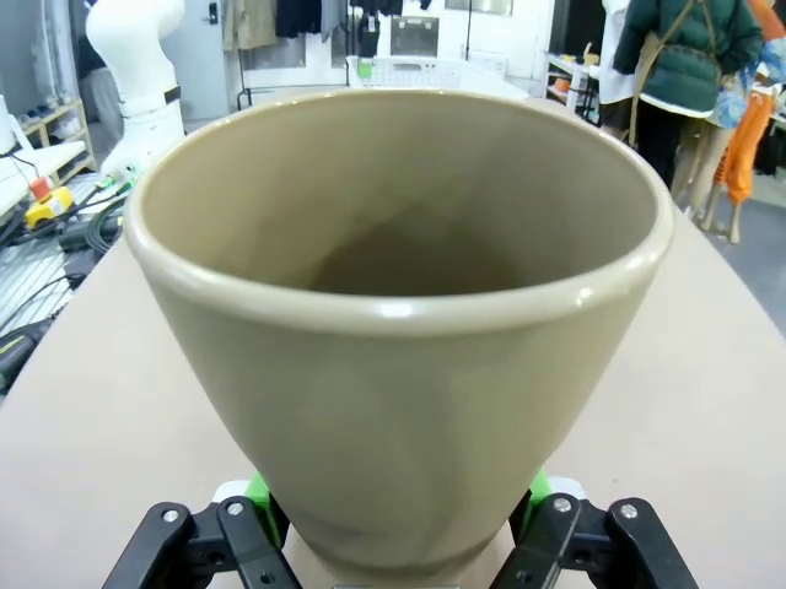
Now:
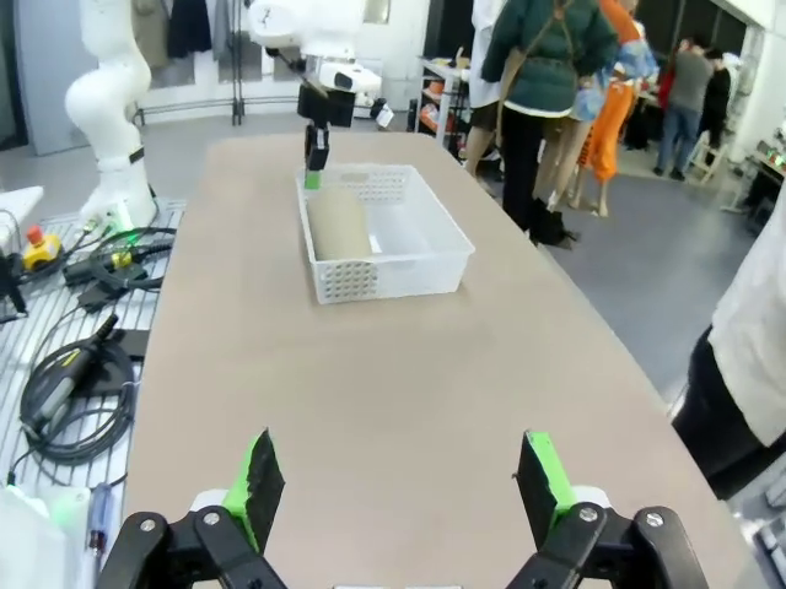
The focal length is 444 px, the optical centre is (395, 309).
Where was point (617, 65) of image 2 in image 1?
[760, 66]
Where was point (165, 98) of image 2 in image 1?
[272, 79]
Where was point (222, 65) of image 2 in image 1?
[336, 49]
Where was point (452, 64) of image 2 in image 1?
[579, 60]
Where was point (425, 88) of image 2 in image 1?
[550, 85]
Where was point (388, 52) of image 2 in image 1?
[512, 47]
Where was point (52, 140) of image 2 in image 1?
hidden
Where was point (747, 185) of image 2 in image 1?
out of view
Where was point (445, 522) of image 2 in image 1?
out of view
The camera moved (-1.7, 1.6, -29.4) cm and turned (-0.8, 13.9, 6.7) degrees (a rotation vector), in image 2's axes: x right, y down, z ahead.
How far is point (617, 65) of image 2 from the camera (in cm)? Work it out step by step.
Match in image 1: (760, 66)
Lens distortion: too large to triangulate
Depth ≈ 181.3 cm
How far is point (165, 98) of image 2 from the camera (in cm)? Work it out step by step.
Match in image 1: (272, 79)
Lens distortion: too large to triangulate
Depth ≈ 340.5 cm
